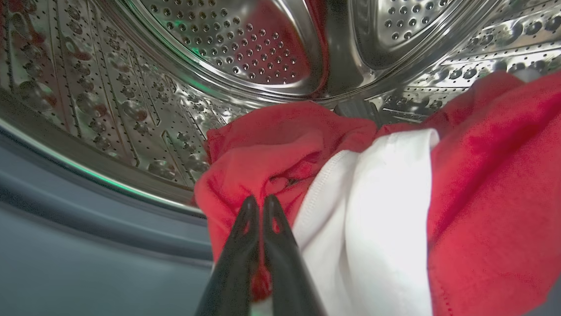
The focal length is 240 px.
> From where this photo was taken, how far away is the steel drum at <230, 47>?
368 millimetres.
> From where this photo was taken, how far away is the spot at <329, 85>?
392 millimetres.
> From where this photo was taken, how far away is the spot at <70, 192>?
119 millimetres.
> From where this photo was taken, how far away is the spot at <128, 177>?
145 millimetres.
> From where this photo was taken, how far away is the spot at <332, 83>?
388 millimetres.
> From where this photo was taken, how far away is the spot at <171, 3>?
329 millimetres.
